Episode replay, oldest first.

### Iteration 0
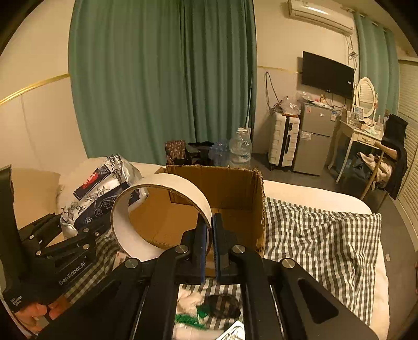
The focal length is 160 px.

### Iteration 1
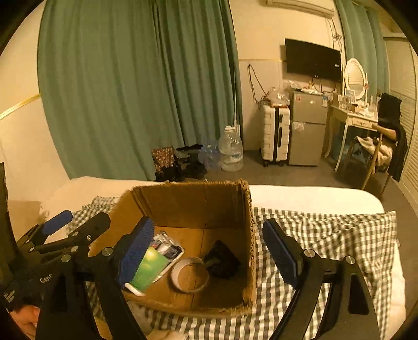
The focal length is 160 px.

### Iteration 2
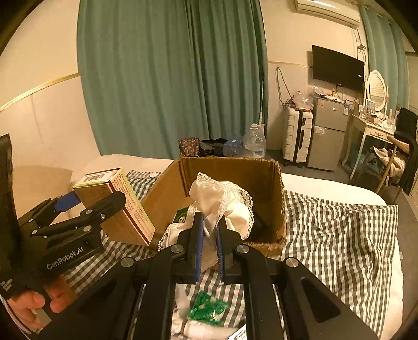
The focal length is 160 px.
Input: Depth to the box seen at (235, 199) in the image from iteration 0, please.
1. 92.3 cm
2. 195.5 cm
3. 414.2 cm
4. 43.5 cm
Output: 4
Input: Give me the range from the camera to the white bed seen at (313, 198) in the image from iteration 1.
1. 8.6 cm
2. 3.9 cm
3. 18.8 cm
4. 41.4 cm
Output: 4
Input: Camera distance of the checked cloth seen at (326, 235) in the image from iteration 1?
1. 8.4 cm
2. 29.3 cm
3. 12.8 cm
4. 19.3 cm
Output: 2
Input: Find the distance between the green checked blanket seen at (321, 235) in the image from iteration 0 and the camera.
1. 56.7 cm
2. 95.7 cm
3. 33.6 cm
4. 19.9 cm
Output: 3
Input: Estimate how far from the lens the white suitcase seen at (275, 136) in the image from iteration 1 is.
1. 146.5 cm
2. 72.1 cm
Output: 1
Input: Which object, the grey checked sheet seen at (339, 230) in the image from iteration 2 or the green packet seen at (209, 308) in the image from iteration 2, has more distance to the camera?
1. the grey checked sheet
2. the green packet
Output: 1
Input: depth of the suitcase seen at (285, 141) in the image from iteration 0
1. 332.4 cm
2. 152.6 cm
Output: 2
